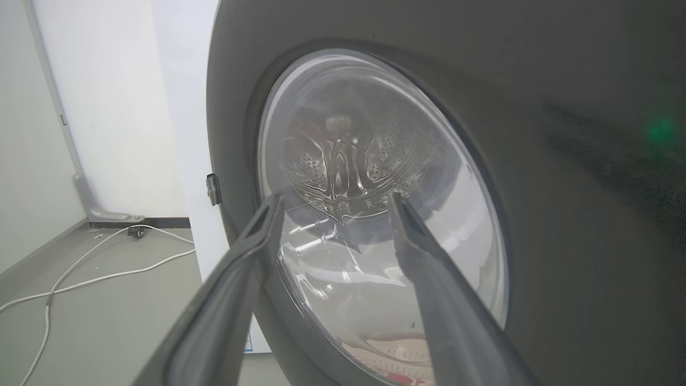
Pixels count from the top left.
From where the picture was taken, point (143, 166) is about 0.999 m away.
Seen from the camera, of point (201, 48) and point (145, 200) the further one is point (145, 200).
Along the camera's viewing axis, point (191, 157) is 0.404 m out.
